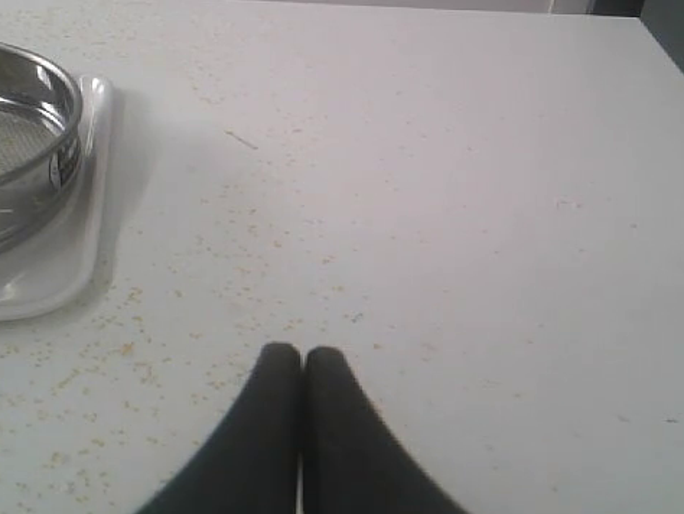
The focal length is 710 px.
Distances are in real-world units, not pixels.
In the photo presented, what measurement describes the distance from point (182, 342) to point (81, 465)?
73mm

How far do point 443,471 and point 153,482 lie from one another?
0.115m

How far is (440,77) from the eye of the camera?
0.574 meters

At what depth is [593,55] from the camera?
618mm

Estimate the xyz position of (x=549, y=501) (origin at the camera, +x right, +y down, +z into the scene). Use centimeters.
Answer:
(8.0, 9.4, 28.9)

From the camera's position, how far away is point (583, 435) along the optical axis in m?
0.314

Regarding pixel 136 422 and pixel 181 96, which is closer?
pixel 136 422

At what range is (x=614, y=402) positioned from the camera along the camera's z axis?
32.9 centimetres

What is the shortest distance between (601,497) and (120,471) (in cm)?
18.9

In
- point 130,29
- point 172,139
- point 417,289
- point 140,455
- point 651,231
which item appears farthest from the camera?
point 130,29

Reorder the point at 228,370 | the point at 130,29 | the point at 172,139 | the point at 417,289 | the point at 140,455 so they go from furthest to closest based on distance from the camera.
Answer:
the point at 130,29
the point at 172,139
the point at 417,289
the point at 228,370
the point at 140,455

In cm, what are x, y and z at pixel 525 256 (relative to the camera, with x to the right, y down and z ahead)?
(10.2, -0.1, 40.4)

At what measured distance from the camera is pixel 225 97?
53.0 centimetres

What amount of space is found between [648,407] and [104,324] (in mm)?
252

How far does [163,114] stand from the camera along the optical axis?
504mm

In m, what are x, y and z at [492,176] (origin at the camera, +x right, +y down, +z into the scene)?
(0.097, -0.052, 0.464)

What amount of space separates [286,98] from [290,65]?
0.191 ft

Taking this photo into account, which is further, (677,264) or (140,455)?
(677,264)

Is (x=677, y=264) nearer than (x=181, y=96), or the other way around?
(x=677, y=264)

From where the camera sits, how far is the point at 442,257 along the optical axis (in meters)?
0.399

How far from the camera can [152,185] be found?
0.436 metres

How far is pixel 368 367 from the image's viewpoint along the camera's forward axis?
335mm

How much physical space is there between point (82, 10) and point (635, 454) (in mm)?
587
